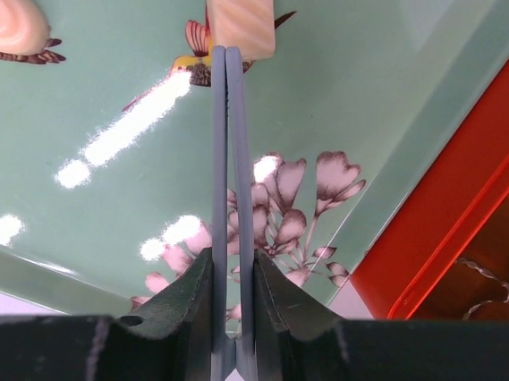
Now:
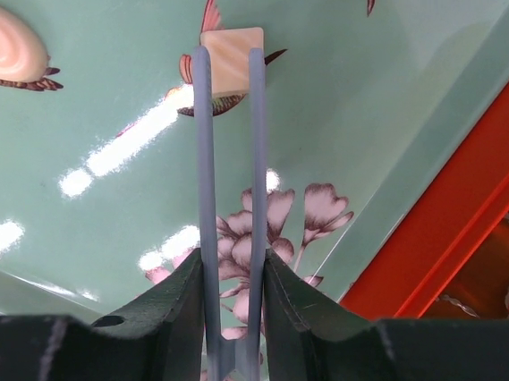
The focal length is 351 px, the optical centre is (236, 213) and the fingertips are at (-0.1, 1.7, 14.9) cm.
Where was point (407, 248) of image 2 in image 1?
[422, 213]
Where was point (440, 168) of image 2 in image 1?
[448, 139]
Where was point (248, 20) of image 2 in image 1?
out of view
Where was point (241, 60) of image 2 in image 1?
[252, 22]
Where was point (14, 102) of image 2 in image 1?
[15, 77]
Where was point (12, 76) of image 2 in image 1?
[12, 48]
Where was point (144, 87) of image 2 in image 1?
[150, 56]
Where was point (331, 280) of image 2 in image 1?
[344, 250]
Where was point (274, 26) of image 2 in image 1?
out of view
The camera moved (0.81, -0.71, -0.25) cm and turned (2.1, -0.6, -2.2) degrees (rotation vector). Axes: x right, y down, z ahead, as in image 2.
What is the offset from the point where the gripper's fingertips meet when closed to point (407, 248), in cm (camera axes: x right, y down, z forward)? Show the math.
Same point in image 1: (422, 213)
Lens distortion: small
With the camera's turn undone = (422, 213) rotated by (-2.1, 0.6, 2.2) degrees = (427, 233)
Shift in x = 427 - 407 = 20 px
Pixels from centre = 427 - 236 = 191 px
Depth = (focal length × move right - pixels from centre × move ahead) / shift = (351 × 0.81 - 191 × (-0.25)) / 20 = (284.31 - (-47.75)) / 20 = 332.06 / 20 = 16.6 cm
Right of the camera = (x - centre x) × depth / focal length = (407 - 236) × 16.6 / 351 = 8.1 cm
Down from the camera = (y - centre y) × depth / focal length = (248 - 213) × 16.6 / 351 = 1.7 cm
From the fingertips = (right, down, depth) - fingertips = (8.1, 1.7, 16.6) - (-0.1, 1.7, 14.9) = (8.2, 0.0, 1.7) cm
Between the fingers? no
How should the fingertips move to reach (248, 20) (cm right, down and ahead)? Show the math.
Same point in image 1: out of view, so can't triangulate
Estimated depth ≈ 14.8 cm
Right of the camera ≈ 0.5 cm
Down from the camera ≈ -8.3 cm
From the fingertips = (right, down, depth) - fingertips = (0.5, -8.3, 14.8) - (-0.1, 1.7, 14.9) = (0.6, -10.0, -0.1) cm
Between the fingers? no
